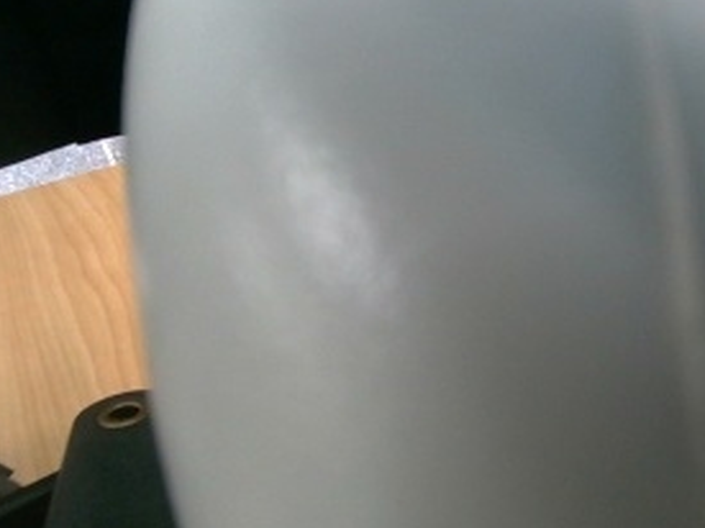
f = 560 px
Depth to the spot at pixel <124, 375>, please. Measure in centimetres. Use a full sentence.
The estimated depth of the spot at pixel <124, 375> from the camera is 37.2 cm.
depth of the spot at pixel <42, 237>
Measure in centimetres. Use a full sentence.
From where the picture was taken, the spot at pixel <42, 237> is about 45.8 cm away.
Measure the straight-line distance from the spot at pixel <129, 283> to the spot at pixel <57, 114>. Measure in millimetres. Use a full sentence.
Measured point to point, the spot at pixel <129, 283> and the spot at pixel <57, 114> are 939 mm apart.
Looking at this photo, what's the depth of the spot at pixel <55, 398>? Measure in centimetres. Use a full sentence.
Measured from the camera, the spot at pixel <55, 398> is 36.2 cm away.
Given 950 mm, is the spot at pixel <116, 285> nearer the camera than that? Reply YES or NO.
YES
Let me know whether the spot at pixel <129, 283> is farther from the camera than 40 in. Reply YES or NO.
NO
